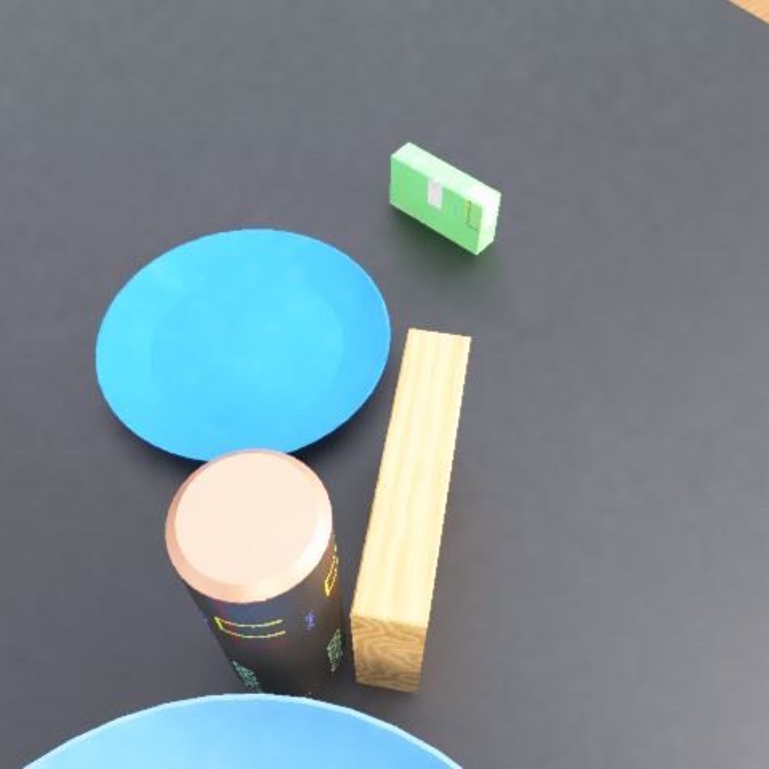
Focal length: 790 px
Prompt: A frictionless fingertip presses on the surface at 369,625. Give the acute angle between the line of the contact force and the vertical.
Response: roughly 90 degrees

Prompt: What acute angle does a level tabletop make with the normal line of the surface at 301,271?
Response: roughly 68 degrees

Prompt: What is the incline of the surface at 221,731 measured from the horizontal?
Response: roughly 64 degrees

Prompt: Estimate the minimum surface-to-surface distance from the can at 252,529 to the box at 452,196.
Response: roughly 23.4 centimeters

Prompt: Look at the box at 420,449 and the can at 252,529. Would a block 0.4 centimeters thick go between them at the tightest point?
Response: yes

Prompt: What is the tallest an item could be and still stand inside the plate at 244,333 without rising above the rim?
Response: roughly 1.1 centimeters

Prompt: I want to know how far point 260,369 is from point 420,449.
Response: roughly 16.0 centimeters

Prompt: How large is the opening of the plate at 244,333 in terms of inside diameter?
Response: roughly 16.1 centimeters

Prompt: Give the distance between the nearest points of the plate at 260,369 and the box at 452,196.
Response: roughly 6.4 centimeters

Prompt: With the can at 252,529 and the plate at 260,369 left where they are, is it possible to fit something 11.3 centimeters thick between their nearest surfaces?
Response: no

